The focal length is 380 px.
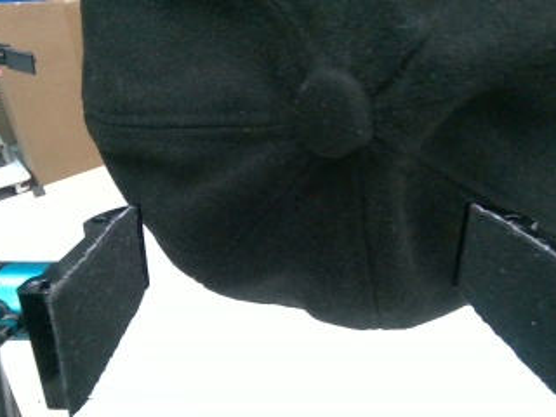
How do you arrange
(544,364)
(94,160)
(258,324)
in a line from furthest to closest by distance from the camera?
1. (94,160)
2. (258,324)
3. (544,364)

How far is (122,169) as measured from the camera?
0.15m

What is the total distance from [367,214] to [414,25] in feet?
0.18

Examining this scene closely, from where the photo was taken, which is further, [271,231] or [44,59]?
[44,59]

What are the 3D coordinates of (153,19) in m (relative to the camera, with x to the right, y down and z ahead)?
(-0.043, -0.065, 0.127)

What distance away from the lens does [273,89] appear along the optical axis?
12.1 centimetres

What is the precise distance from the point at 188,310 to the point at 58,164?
1781mm

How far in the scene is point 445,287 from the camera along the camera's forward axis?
149mm

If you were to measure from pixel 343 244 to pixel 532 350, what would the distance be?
0.205 ft

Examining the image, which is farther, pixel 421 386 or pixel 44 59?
pixel 44 59

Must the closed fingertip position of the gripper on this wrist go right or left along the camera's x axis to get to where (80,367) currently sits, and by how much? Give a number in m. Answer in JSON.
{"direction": "left", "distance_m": 0.041}

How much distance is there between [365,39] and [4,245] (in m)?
0.62

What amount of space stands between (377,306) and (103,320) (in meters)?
0.10

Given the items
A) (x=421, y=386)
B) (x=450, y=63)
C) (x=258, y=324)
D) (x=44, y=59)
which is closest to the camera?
(x=450, y=63)

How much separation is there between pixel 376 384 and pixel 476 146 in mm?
300

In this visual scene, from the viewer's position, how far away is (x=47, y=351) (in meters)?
0.06

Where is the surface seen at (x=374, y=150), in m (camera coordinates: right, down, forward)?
(0.028, -0.017, 0.111)

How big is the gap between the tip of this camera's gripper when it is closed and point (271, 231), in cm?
2.3

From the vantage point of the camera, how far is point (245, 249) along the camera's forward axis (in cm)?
14.0

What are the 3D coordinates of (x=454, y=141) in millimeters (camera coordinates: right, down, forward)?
(54, -21, 119)

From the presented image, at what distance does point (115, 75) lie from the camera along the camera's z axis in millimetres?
137

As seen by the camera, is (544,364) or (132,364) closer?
(544,364)

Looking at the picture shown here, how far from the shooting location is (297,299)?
15.1 cm

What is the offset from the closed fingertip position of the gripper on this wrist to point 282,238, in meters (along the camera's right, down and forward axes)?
(-0.002, 0.004, 0.023)

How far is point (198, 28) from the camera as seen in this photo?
0.407 ft

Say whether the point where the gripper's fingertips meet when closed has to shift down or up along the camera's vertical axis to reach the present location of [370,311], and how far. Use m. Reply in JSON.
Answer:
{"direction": "down", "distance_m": 0.033}

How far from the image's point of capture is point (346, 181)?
12.0cm
